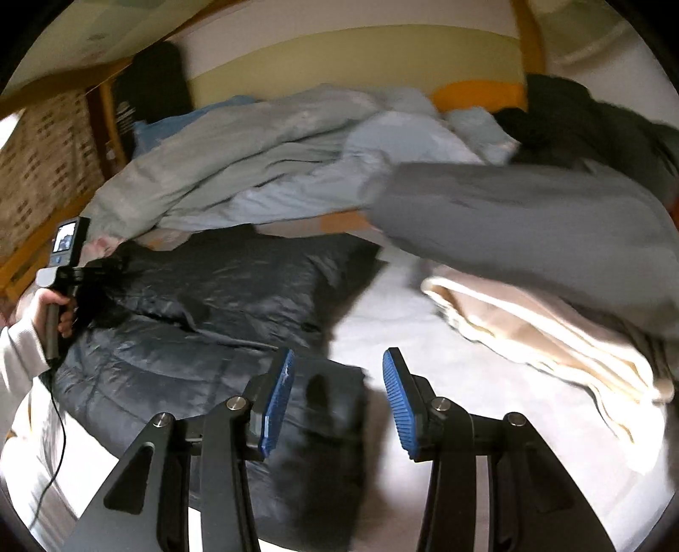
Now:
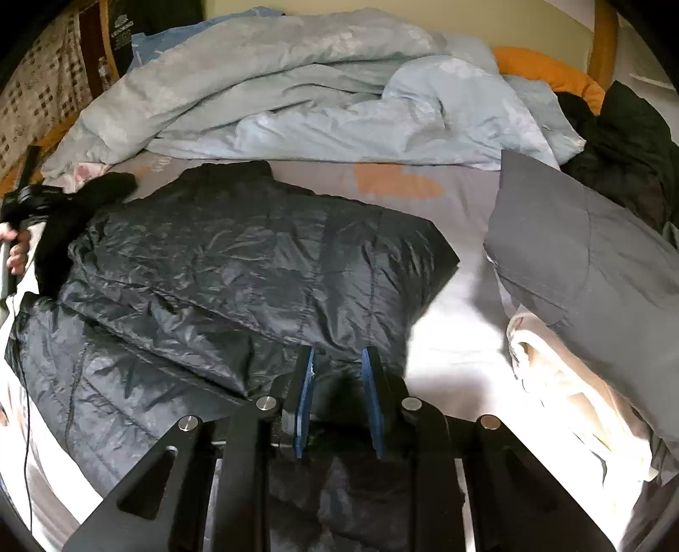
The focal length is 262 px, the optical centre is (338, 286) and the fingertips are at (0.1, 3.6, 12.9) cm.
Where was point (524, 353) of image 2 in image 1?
[445, 301]
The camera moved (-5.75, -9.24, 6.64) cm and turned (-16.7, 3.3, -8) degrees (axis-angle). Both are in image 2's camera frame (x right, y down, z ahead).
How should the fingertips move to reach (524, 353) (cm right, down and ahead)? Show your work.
Match in image 1: (445, 301)
Lens distortion: too large to triangulate
Depth by eye ≈ 16.0 cm
Right of the camera ≈ 14.4 cm
Down from the camera ≈ 5.2 cm
From the fingertips = (right, down, depth) - fingertips = (14.4, 5.2, 16.0) - (0.1, 3.6, 12.9) = (14.3, 1.6, 3.1) cm
If I closed now, would that point be between the fingertips? no
